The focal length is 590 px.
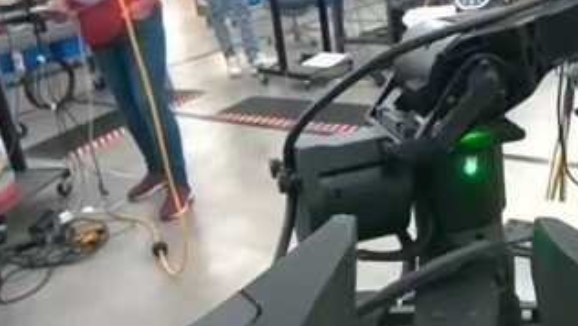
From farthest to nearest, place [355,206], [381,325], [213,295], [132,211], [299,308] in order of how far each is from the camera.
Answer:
[132,211], [213,295], [381,325], [355,206], [299,308]

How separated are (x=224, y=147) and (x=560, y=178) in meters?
2.691

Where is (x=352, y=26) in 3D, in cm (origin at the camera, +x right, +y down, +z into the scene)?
(55.5, -118.3, 509.2)

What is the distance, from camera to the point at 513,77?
1.082 feet

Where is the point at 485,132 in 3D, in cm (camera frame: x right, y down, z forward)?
(11.9, -1.8, 34.5)

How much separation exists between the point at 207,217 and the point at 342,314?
9.184 feet

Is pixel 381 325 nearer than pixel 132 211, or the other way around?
pixel 381 325

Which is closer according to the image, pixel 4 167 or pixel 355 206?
pixel 355 206

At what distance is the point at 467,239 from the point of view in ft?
1.159

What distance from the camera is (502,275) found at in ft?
1.098

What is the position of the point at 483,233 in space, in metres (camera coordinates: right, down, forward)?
(0.120, 0.044, 0.353)

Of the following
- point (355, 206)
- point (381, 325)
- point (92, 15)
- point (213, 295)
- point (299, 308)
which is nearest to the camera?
point (299, 308)

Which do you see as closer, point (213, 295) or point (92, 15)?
point (213, 295)

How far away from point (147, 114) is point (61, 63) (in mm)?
1225

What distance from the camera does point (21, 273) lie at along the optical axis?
2642 millimetres

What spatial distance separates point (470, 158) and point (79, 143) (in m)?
3.723

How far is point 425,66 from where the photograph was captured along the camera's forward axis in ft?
1.076

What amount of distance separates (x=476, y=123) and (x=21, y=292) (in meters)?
2.497

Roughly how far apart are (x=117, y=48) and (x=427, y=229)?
251.9 centimetres

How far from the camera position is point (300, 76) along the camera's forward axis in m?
4.501

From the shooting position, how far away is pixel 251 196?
9.795 feet

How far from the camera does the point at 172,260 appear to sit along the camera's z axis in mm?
2523

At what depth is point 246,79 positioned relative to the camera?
16.135 ft
